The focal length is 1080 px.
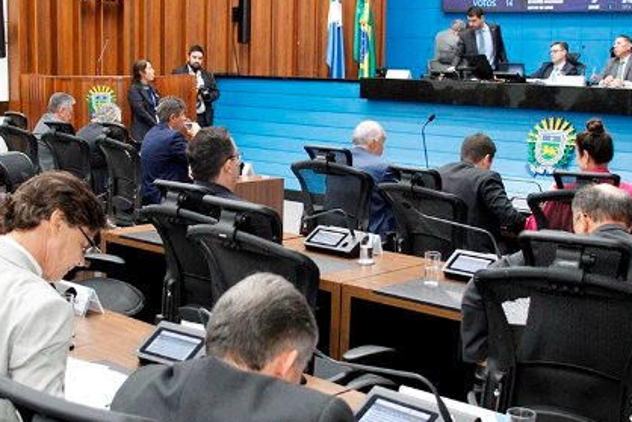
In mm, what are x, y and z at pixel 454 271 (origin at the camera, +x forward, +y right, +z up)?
(4169, 534, -234)

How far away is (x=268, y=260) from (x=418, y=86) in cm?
635

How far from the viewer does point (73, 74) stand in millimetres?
11426

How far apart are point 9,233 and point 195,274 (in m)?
1.61

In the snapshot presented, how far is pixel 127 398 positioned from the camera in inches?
74.0

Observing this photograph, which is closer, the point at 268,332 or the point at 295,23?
the point at 268,332

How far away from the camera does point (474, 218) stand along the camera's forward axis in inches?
214

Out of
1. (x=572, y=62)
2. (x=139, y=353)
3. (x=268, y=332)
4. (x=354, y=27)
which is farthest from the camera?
(x=354, y=27)

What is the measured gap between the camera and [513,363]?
3.08 m

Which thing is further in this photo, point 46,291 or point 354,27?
point 354,27

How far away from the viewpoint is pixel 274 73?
1242 cm

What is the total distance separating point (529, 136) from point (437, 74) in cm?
155

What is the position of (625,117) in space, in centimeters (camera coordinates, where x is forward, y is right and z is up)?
(848, 241, 73)

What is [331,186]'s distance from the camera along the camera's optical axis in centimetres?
590

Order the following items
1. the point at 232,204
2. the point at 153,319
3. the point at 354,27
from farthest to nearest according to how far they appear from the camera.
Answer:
the point at 354,27
the point at 153,319
the point at 232,204

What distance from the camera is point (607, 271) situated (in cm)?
302

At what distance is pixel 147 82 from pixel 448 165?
553cm

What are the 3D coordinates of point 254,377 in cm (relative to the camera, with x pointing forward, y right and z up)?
(177, -10, -27)

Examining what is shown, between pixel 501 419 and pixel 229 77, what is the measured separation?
30.5ft

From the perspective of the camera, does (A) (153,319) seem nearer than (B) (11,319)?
No

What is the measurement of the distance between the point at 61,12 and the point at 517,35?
491 cm

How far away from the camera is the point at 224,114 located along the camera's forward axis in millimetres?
11486

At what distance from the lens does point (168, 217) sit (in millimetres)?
3969
